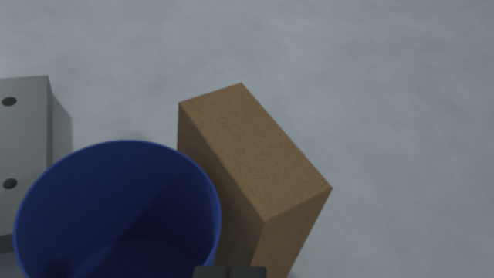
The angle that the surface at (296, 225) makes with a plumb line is 0 deg.
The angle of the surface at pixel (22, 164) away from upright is 90 deg.
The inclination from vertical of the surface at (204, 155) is 0 deg.
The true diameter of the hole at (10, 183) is 0.010 m.
